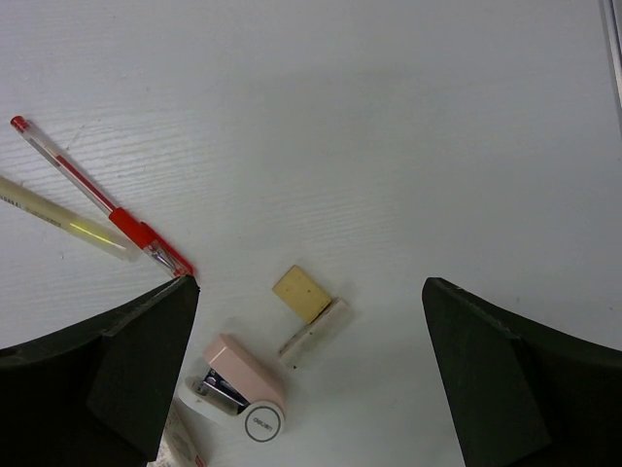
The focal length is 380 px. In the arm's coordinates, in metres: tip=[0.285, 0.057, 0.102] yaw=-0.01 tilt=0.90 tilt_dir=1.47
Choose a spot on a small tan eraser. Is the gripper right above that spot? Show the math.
Small tan eraser: pixel (303, 292)
Spot straight below the gripper: (294, 270)
Offset right in the image ≈ 0.005 m
Offset up in the image ≈ -0.014 m
Image right, in the arm's axes = (cos(yaw), sin(yaw)) = (cos(-0.01), sin(-0.01)) = (1.000, -0.010)
Image up, in the arm's axes = (-sin(yaw), cos(yaw)) = (0.010, 1.000)
Move = offset right × image right + offset up × image up = 0.005 × (1.000, -0.010) + (-0.014) × (0.010, 1.000) = (0.005, -0.014) m
Goal = tip + move = (0.285, 0.057) + (0.005, -0.014) = (0.290, 0.043) m
Distance to move = √(0.005² + (-0.014)²) = 0.015 m
Lined up (within 0.02 m)? 0.015 < 0.02, so yes
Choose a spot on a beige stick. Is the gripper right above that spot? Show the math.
Beige stick: pixel (63, 219)
Spot straight below the gripper: (294, 270)
Offset right in the image ≈ -0.141 m
Offset up in the image ≈ 0.033 m
Image right, in the arm's axes = (cos(yaw), sin(yaw)) = (cos(-0.01), sin(-0.01)) = (1.000, -0.010)
Image up, in the arm's axes = (-sin(yaw), cos(yaw)) = (0.010, 1.000)
Move = offset right × image right + offset up × image up = -0.141 × (1.000, -0.010) + 0.033 × (0.010, 1.000) = (-0.141, 0.034) m
Goal = tip + move = (0.285, 0.057) + (-0.141, 0.034) = (0.144, 0.091) m
Distance to move = √((-0.141)² + 0.034²) = 0.145 m
Lined up (within 0.02 m)? 0.145 ≥ 0.02, so no
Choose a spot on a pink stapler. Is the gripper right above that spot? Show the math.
Pink stapler: pixel (238, 378)
Spot straight below the gripper: (294, 270)
Offset right in the image ≈ -0.034 m
Offset up in the image ≈ -0.061 m
Image right, in the arm's axes = (cos(yaw), sin(yaw)) = (cos(-0.01), sin(-0.01)) = (1.000, -0.010)
Image up, in the arm's axes = (-sin(yaw), cos(yaw)) = (0.010, 1.000)
Move = offset right × image right + offset up × image up = -0.034 × (1.000, -0.010) + (-0.061) × (0.010, 1.000) = (-0.035, -0.061) m
Goal = tip + move = (0.285, 0.057) + (-0.035, -0.061) = (0.250, -0.004) m
Distance to move = √((-0.035)² + (-0.061)²) = 0.070 m
Lined up (within 0.02 m)? 0.070 ≥ 0.02, so no
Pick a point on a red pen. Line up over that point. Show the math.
Red pen: pixel (97, 200)
Spot straight below the gripper: (294, 270)
Offset right in the image ≈ -0.122 m
Offset up in the image ≈ 0.045 m
Image right, in the arm's axes = (cos(yaw), sin(yaw)) = (cos(-0.01), sin(-0.01)) = (1.000, -0.010)
Image up, in the arm's axes = (-sin(yaw), cos(yaw)) = (0.010, 1.000)
Move = offset right × image right + offset up × image up = -0.122 × (1.000, -0.010) + 0.045 × (0.010, 1.000) = (-0.122, 0.046) m
Goal = tip + move = (0.285, 0.057) + (-0.122, 0.046) = (0.163, 0.103) m
Distance to move = √((-0.122)² + 0.046²) = 0.130 m
Lined up to begin with (within 0.02 m)? 0.130 ≥ 0.02, so no
